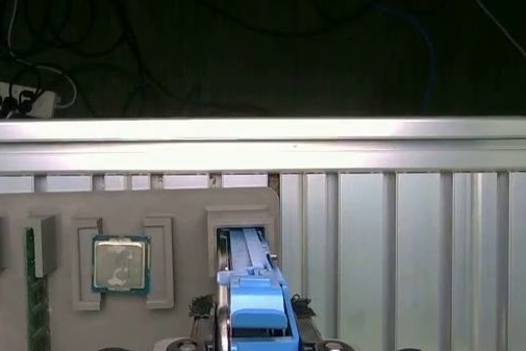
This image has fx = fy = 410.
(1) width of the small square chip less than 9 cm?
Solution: yes
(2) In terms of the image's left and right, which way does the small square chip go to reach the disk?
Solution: right
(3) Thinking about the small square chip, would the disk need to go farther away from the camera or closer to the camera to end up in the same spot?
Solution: farther
